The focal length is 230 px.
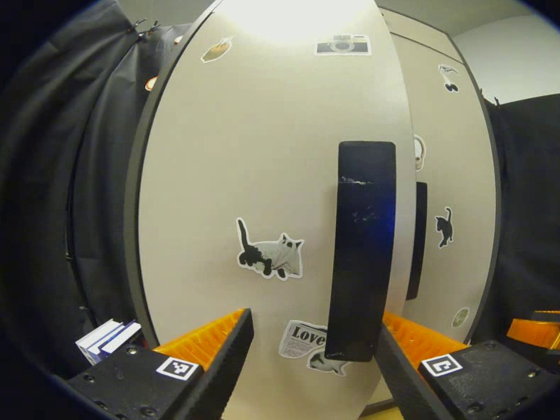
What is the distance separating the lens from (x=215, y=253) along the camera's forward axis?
16.2 cm

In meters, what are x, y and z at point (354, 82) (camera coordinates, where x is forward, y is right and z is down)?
(0.138, 0.052, -0.108)

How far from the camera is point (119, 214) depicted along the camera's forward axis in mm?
528

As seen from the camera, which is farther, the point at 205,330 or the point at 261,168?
the point at 261,168

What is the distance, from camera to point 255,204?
154 mm

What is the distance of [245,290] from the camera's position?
153 mm

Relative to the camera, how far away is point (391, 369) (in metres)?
0.072

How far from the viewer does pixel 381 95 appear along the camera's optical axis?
0.430 ft

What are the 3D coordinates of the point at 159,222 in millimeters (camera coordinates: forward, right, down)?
(181, -107, 12)

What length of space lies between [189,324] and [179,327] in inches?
0.67

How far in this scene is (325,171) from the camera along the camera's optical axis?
0.141m

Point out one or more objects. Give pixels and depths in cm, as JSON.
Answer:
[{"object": "tall black handle", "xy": [362, 251], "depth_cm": 10.8}]

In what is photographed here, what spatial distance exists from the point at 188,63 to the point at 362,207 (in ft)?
0.834

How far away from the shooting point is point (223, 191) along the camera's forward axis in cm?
16.2

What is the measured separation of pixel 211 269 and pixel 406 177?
6.09 inches

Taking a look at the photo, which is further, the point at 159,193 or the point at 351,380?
the point at 159,193

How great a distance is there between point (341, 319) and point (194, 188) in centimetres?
14.7

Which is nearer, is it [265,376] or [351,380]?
[351,380]
